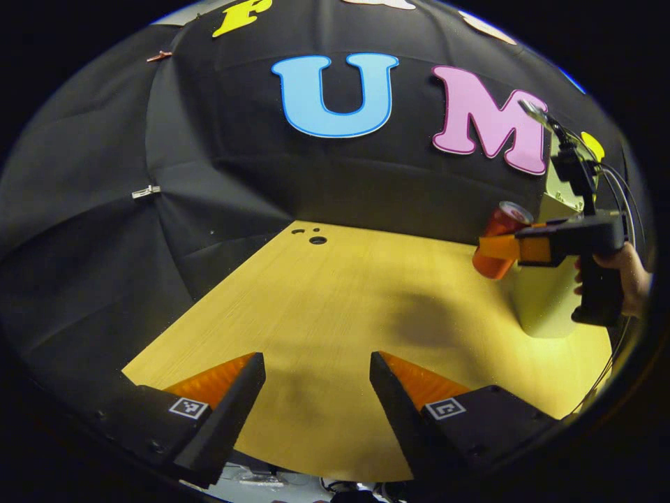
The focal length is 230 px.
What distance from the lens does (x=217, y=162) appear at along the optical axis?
0.63 meters

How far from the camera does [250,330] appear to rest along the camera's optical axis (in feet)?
1.12

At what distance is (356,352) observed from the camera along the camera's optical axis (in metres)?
0.32

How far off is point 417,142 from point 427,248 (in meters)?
0.35

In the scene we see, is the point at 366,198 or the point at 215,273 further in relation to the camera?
the point at 215,273

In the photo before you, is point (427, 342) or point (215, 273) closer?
point (427, 342)

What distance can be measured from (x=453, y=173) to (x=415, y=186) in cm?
12.1

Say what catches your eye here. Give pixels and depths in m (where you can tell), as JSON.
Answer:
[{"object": "desktop", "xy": [319, 314], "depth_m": 0.393}, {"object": "orange can", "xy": [493, 265]}, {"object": "bin", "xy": [539, 300]}]

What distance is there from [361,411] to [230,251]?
74.6cm

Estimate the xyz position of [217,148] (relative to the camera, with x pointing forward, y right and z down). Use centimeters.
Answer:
(59.6, -38.0, -39.7)

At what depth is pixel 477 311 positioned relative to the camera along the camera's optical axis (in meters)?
0.39

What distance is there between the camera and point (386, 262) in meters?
0.57

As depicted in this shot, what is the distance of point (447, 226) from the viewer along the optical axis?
2.049 ft

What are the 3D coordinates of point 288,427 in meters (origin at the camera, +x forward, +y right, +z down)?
(0.189, -0.050, 0.246)

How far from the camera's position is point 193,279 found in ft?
2.34

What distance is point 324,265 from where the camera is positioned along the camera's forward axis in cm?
55.0

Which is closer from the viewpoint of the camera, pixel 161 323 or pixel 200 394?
pixel 200 394

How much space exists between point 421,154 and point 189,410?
0.65 metres
